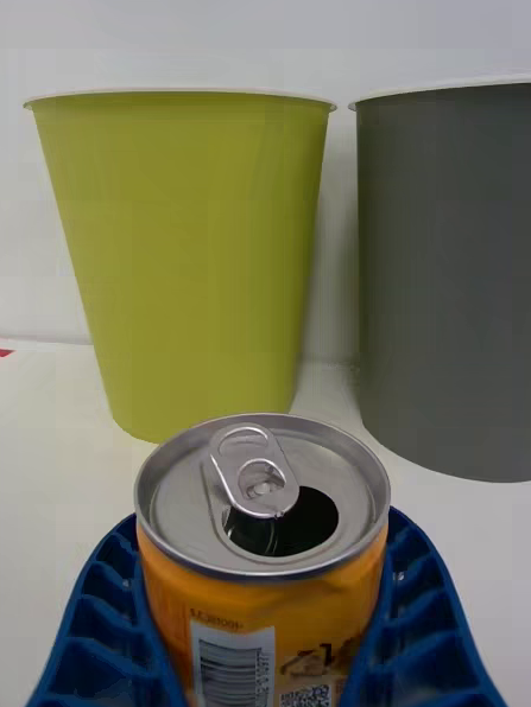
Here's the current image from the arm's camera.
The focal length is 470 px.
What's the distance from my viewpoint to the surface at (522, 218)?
22.8 cm
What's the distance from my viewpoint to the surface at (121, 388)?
33.9 cm
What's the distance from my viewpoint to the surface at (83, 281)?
31.7 cm
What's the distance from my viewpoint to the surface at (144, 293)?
29.0 cm
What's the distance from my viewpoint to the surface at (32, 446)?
34.1 cm
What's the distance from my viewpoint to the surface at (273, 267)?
29.8 cm
